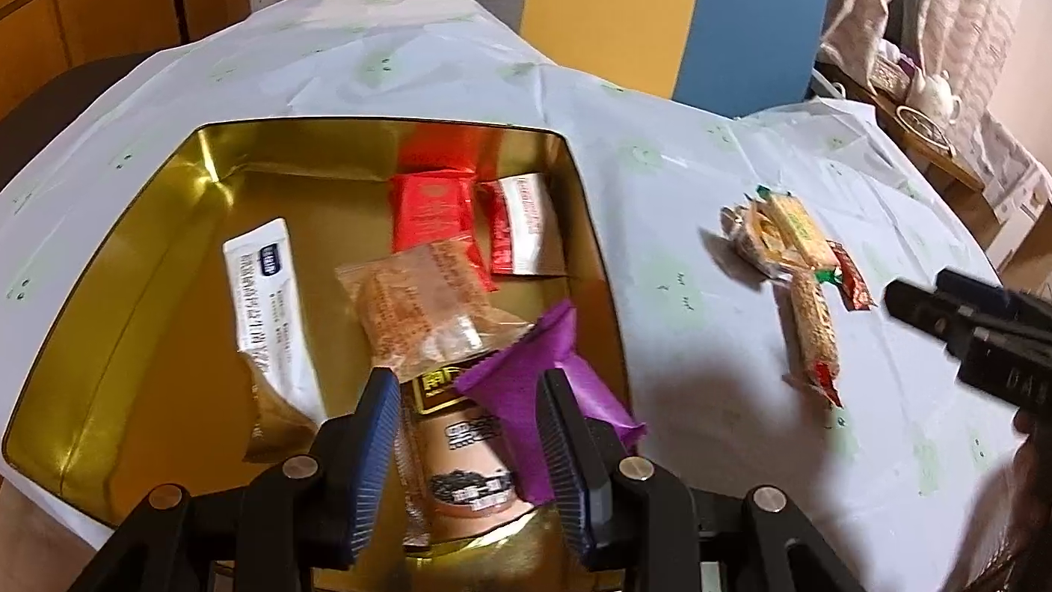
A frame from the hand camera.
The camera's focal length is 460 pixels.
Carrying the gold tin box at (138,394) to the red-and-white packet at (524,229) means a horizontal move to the right in the frame.
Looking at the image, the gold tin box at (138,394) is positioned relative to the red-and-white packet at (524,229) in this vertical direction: down.
